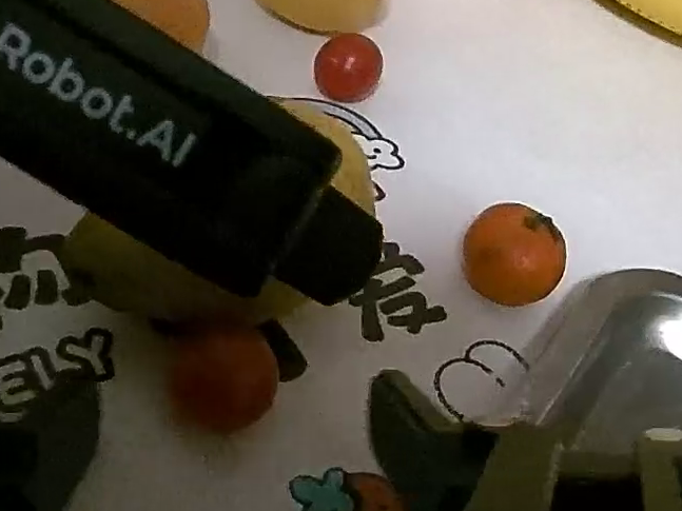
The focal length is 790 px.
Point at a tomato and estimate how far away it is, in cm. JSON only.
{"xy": [226, 376], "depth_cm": 16.7}
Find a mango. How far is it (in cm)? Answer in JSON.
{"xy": [120, 279], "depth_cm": 17.4}
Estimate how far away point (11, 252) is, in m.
0.206
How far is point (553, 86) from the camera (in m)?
0.317
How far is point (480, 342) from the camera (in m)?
0.206
